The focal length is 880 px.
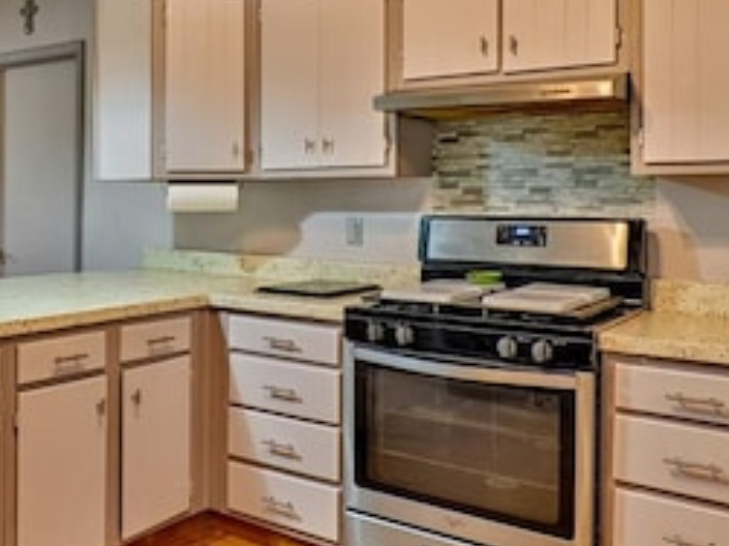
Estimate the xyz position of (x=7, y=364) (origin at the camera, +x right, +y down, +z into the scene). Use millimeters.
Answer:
(-1053, 273, 2478)

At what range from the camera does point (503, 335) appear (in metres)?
2.65

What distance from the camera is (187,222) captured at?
4051 mm

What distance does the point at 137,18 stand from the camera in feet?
11.0

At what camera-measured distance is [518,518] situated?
2.73 metres

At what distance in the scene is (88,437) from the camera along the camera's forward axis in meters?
2.78

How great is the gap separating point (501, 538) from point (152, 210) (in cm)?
226

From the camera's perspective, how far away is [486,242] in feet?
10.7

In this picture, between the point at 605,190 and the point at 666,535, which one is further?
the point at 605,190

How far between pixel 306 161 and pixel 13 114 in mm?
2423

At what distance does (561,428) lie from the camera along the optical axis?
8.62 feet

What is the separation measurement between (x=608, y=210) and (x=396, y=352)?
35.4 inches

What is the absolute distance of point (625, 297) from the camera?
121 inches

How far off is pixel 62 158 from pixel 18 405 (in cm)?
242

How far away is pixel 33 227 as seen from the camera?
4.81 m

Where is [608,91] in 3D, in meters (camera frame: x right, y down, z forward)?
(0.70, -0.55, 2.73)

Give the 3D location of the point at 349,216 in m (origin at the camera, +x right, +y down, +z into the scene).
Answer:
(-0.08, -0.24, 3.65)

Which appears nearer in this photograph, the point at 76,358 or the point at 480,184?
the point at 76,358

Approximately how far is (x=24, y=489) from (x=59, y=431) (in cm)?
20

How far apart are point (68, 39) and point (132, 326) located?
2.31m

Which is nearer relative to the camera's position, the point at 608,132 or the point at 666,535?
the point at 666,535
